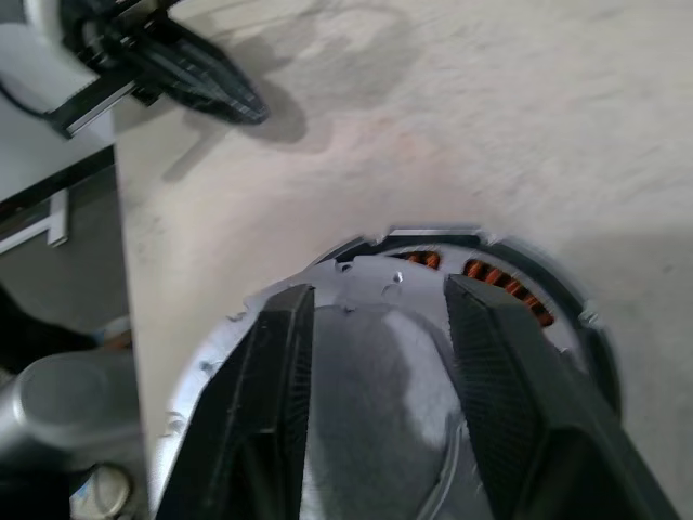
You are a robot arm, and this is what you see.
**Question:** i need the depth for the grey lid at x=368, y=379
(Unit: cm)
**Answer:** 9.8 cm

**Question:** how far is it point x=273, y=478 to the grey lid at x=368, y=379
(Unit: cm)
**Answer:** 4.1 cm

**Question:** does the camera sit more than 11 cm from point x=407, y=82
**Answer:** Yes

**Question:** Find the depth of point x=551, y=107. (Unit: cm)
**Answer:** 19.0 cm

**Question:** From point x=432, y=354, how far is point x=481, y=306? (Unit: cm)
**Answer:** 2.2 cm

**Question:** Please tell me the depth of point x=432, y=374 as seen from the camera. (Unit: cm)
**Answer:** 9.5 cm

